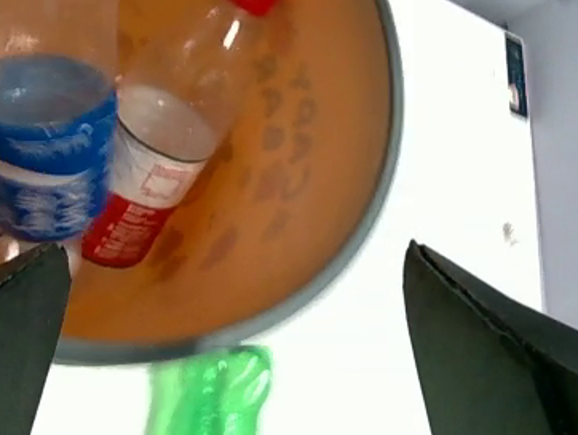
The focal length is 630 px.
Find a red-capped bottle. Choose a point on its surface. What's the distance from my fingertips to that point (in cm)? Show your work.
Where the fingertips would meet: pixel (234, 258), depth ≈ 14.9 cm
Red-capped bottle: pixel (181, 95), depth ≈ 34.6 cm
Forward = object depth - fingertip depth = 34.6 - 14.9 = 19.7 cm
Right of the fingertips ≈ -3.8 cm
Down from the fingertips ≈ -6.8 cm
Total distance = √(forward² + right² + down²) = √(19.7² + (-3.8)² + (-6.8)²) = 21.2 cm
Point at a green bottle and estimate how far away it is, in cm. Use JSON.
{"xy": [208, 399], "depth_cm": 39.7}
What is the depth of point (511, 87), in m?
0.766
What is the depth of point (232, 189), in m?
0.348
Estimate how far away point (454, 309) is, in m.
0.111
